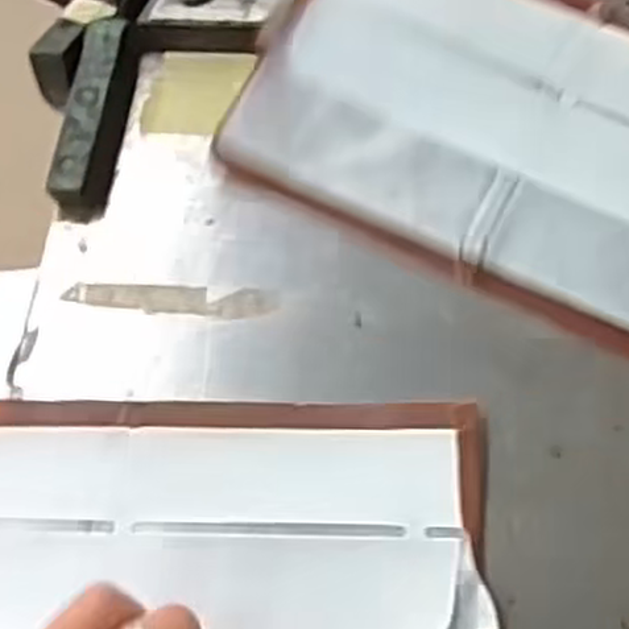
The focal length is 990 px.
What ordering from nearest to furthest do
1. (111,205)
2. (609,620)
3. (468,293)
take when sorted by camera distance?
(609,620), (468,293), (111,205)

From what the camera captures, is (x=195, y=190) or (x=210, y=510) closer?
(x=210, y=510)

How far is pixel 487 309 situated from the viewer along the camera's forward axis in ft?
1.143

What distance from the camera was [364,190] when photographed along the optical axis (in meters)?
0.373

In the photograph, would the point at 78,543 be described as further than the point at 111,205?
No

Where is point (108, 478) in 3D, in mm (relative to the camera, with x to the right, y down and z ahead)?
(-67, 53, 342)

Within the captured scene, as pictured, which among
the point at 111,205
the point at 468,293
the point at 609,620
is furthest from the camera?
the point at 111,205

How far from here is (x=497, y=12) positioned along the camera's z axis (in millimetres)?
376

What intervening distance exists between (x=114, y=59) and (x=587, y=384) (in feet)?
0.729

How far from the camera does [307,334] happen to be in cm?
35.7

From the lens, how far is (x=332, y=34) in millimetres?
383

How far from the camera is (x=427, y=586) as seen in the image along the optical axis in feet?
1.044

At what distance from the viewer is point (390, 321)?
35.3cm

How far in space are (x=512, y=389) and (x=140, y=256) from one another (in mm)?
146

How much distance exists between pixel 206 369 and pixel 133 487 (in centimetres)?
4.7

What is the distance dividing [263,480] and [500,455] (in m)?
0.079

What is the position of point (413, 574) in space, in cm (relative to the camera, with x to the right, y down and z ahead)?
(3.2, 8.1, 32.1)

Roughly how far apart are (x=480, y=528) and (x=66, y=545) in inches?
5.31

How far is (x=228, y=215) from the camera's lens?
0.378 meters

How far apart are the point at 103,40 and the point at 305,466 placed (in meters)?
0.191

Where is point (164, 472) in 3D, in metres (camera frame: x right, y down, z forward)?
(-0.049, 0.052, 0.343)

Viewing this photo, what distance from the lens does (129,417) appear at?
348mm
